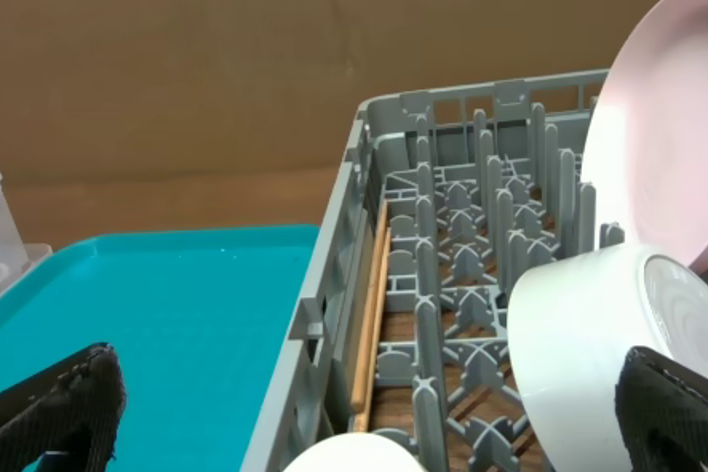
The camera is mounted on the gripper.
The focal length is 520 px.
With respect to the gripper tips, the lateral displacement of the pale pink bowl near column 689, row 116 is 0.19 metres to the right.
The camera depth at the pale pink bowl is 0.31 metres.
